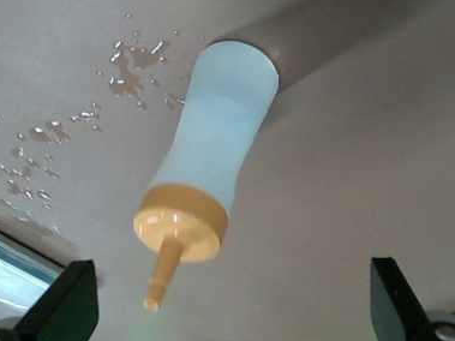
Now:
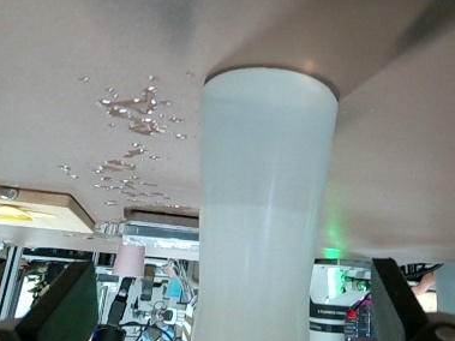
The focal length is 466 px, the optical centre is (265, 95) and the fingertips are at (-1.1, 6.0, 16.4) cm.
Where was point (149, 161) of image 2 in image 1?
[86, 133]
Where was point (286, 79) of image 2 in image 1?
[258, 58]
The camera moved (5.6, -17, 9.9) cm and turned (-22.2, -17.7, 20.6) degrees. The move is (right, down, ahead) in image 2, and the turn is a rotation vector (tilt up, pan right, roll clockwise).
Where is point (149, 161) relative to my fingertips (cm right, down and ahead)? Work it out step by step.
Match in image 1: (86, 133)
Lens distortion: small
Without the rotation = (86, 133) rotated by (22.2, 17.7, -20.6) degrees = (226, -12)
Parallax in y = -12 - 161 = -173 px
Pixels from centre = -12 - 95 = -107 px
Depth = (focal length * move down - pixels from centre * move ahead) / parallax = (466 * (-17) - (-107) * 9.9) / (-173) = (-7922 - (-1059.3)) / (-173) = -6862.7 / (-173) = 39.7 cm
Right of the camera = (x - centre x) * depth / focal length = (149 - 265) * 39.7 / 466 = -9.9 cm
Down from the camera = (y - centre y) * depth / focal length = (161 - 95) * 39.7 / 466 = 5.6 cm
From the fingertips = (right, down, depth) - fingertips = (-9.9, 5.6, 39.7) - (-1.1, 6.0, 16.4) = (-8.8, -0.4, 23.3) cm
Would the fingertips close on that exact spot? no
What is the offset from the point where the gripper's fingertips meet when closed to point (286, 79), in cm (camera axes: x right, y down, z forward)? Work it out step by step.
Match in image 1: (258, 58)
Lens distortion: small
Without the rotation = (258, 58) rotated by (22.2, 17.7, -20.6) degrees = (361, -166)
Parallax in y = -166 - 79 = -245 px
Pixels from centre = -166 - 95 = -261 px
Depth = (focal length * move down - pixels from centre * move ahead) / parallax = (466 * (-17) - (-261) * 9.9) / (-245) = (-7922 - (-2583.9)) / (-245) = -5338.1 / (-245) = 21.8 cm
Right of the camera = (x - centre x) * depth / focal length = (286 - 265) * 21.8 / 466 = 1.0 cm
Down from the camera = (y - centre y) * depth / focal length = (79 - 95) * 21.8 / 466 = -0.7 cm
From the fingertips = (right, down, depth) - fingertips = (1.0, -0.7, 21.8) - (-1.1, 6.0, 16.4) = (2.1, -6.7, 5.4) cm
Would the fingertips close on that exact spot? no
